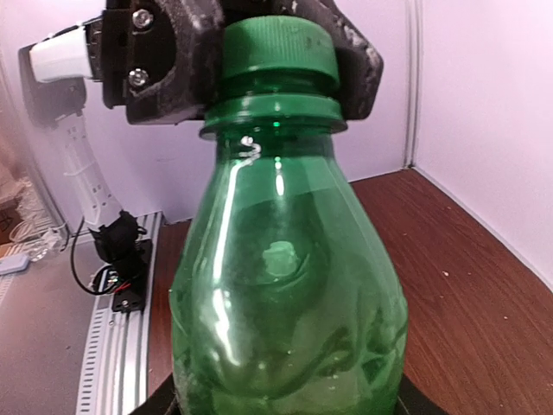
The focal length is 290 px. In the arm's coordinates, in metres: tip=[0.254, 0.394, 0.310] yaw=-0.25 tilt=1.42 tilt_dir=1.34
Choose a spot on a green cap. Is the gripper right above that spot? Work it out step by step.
Green cap: at (281, 75)
Spot straight below the gripper: (285, 362)
Gap right in the image ≈ 0.007 m
Gap up in the image ≈ 0.012 m
Image right, in the arm's axes = (cos(yaw), sin(yaw)) = (cos(-0.25), sin(-0.25)) = (0.969, -0.247)
Image up, in the arm's axes = (-sin(yaw), cos(yaw)) = (0.247, 0.969)
Move = gap right * image right + gap up * image up = 0.007 * (0.969, -0.247) + 0.012 * (0.247, 0.969) = (0.010, 0.010) m
Goal = tip + move = (0.254, 0.394) + (0.010, 0.010) = (0.264, 0.404) m
Length of the move = sqrt(0.010^2 + 0.010^2) = 0.014 m
Lined up (within 0.02 m)? 0.014 < 0.02, so yes
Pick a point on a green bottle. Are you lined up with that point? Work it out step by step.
Green bottle: at (289, 306)
Spot straight below the gripper: (285, 362)
Gap right in the image ≈ 0.005 m
Gap up in the image ≈ -0.015 m (as if seen from straight overhead; perspective puts the point's pixel above the landing spot)
Image right, in the arm's axes = (cos(yaw), sin(yaw)) = (cos(-0.25), sin(-0.25)) = (0.969, -0.247)
Image up, in the arm's axes = (-sin(yaw), cos(yaw)) = (0.247, 0.969)
Move = gap right * image right + gap up * image up = 0.005 * (0.969, -0.247) + (-0.015) * (0.247, 0.969) = (0.001, -0.016) m
Goal = tip + move = (0.254, 0.394) + (0.001, -0.016) = (0.255, 0.378) m
Length of the move = sqrt(0.001^2 + (-0.016)^2) = 0.016 m
Lined up (within 0.02 m)? 0.016 < 0.02, so yes
